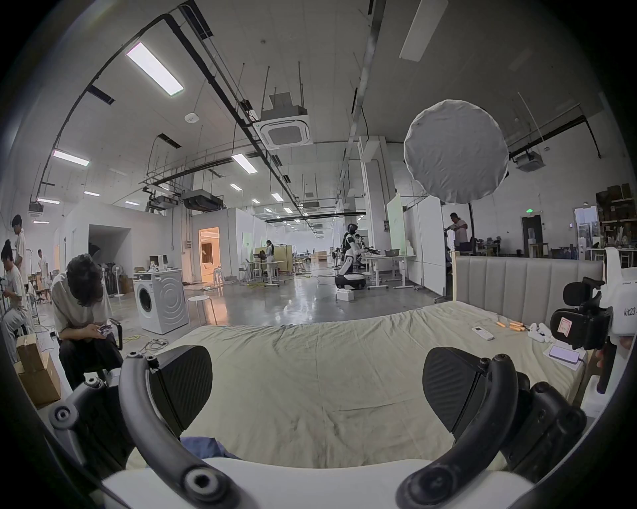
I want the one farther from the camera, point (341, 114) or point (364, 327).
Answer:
Point (341, 114)
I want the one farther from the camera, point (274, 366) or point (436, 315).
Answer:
Point (436, 315)
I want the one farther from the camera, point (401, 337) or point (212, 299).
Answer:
Point (212, 299)
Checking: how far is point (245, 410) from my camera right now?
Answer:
423 mm
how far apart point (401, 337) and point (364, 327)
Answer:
256 mm
